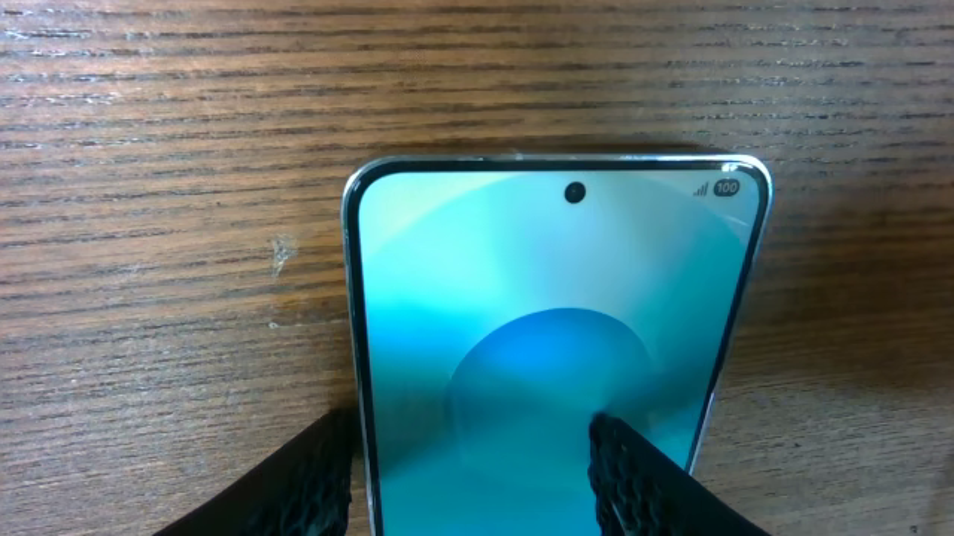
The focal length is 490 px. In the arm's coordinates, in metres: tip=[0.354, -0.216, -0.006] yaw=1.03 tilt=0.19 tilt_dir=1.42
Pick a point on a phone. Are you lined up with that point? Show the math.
Phone: at (559, 311)
Spot straight below the gripper: (472, 440)
Error right in the picture ≈ 0.013 m
Error up in the picture ≈ 0.030 m
Picture right, in the arm's axes = (cos(yaw), sin(yaw)) = (cos(1.03), sin(1.03)) = (0.515, 0.857)
Picture up, in the arm's axes = (-sin(yaw), cos(yaw)) = (-0.857, 0.515)
Move = error right × picture right + error up × picture up = 0.013 × (0.515, 0.857) + 0.030 × (-0.857, 0.515) = (-0.019, 0.027) m
New position = tip + move = (0.354, -0.216) + (-0.019, 0.027) = (0.335, -0.189) m
Length of the move = √((-0.019)² + 0.027²) = 0.033 m
Lined up (within 0.02 m)? 0.033 ≥ 0.02, so no
